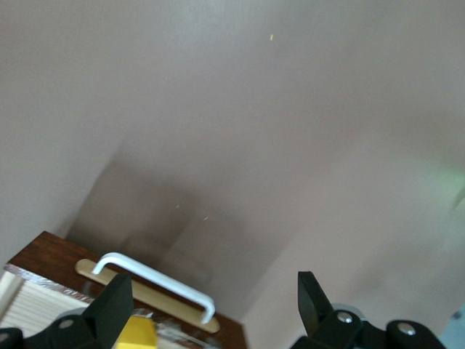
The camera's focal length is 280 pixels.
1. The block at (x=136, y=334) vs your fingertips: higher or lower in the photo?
lower
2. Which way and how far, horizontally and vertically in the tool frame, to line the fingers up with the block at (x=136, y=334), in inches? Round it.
left 5in, down 7in
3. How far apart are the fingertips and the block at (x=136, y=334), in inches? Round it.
~11in
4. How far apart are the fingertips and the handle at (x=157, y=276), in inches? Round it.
~9in
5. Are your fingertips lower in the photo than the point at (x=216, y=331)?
no
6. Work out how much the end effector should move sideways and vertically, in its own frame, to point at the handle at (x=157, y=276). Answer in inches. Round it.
left 3in, down 4in
